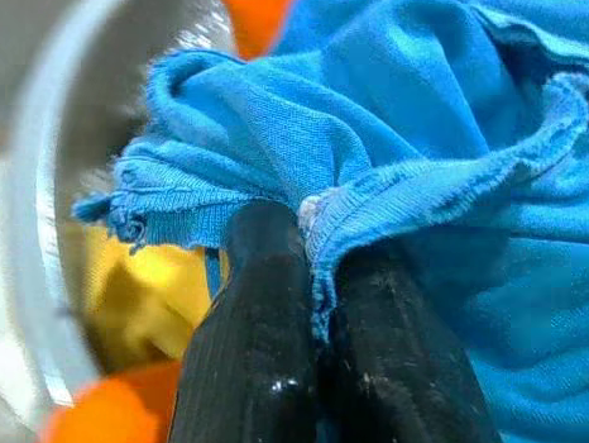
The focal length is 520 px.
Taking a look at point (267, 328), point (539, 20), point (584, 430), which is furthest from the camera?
point (539, 20)

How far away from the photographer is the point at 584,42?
11.4 centimetres

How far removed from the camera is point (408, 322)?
65mm

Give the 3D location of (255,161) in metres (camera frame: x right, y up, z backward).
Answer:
(-0.008, 0.012, -0.105)

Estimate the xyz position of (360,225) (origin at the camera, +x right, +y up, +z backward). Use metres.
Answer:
(0.010, -0.001, -0.075)

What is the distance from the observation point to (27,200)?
0.492 feet

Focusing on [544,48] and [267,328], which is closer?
[267,328]

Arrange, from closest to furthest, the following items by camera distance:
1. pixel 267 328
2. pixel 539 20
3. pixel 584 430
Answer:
pixel 267 328 < pixel 584 430 < pixel 539 20

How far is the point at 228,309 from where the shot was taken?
6.5 cm

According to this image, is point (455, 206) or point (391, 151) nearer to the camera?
point (455, 206)

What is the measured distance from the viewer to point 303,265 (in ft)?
0.233

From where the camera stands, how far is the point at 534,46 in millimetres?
108

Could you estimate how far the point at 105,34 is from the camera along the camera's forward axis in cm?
19.6

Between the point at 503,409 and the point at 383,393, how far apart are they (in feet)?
0.154

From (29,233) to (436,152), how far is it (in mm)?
115

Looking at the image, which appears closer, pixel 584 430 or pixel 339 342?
pixel 339 342

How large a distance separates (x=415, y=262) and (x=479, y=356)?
0.90 inches

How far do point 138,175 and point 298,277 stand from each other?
5.7 cm

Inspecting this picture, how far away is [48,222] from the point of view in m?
0.147

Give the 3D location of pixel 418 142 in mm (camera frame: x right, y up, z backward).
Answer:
(26, 16, -107)

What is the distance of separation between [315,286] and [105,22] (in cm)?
16.7

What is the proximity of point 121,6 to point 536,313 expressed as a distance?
185 millimetres

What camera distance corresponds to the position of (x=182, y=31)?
0.236m
